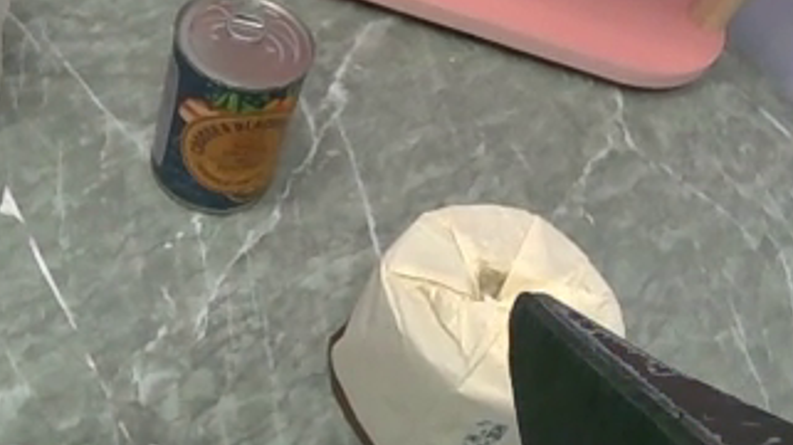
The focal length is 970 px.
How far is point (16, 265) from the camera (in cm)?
51.6
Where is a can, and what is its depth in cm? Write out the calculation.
Position in the image: (240, 60)
Edge pixels: (163, 90), (292, 114)
Size in the image = √((292 − 163)² + (114 − 90)²) = 131 px
Real size ≈ 6.9 cm
Depth = focal length × real size / size in the image = 970 × 6.9 / 131 = 51.1 cm
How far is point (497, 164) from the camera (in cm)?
64.4
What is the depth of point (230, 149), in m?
0.520
